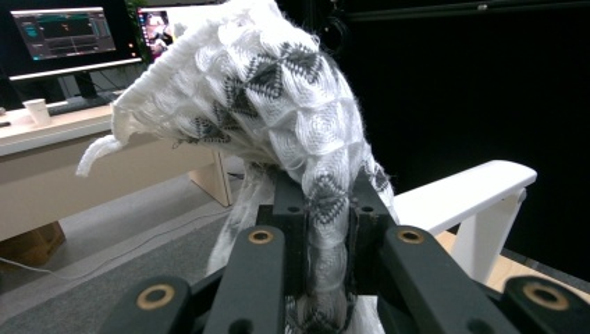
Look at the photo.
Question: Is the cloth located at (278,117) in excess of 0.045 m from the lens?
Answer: yes

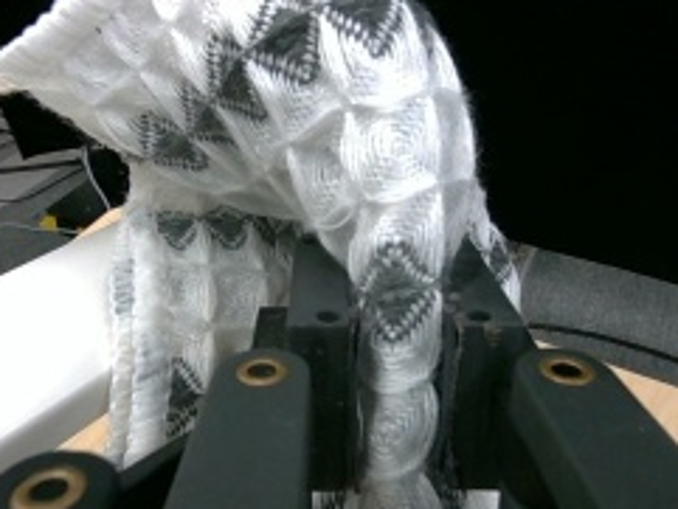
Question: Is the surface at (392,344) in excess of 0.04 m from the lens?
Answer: yes

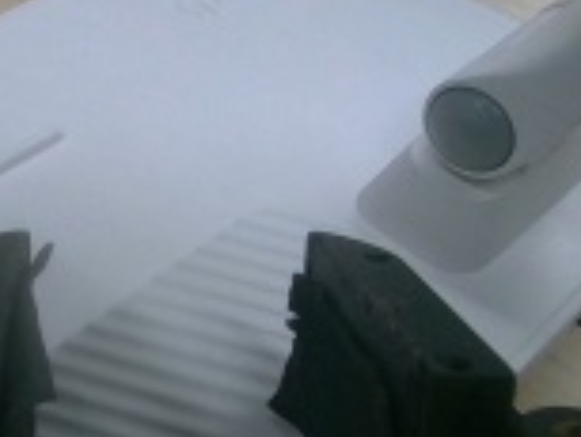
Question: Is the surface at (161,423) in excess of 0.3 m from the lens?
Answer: no

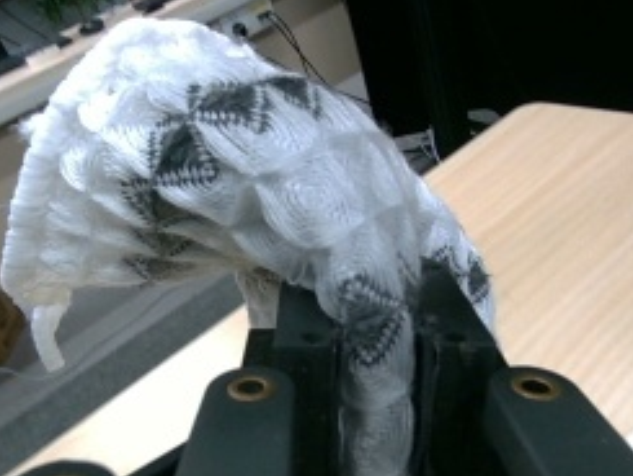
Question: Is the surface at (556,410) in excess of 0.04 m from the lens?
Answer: yes

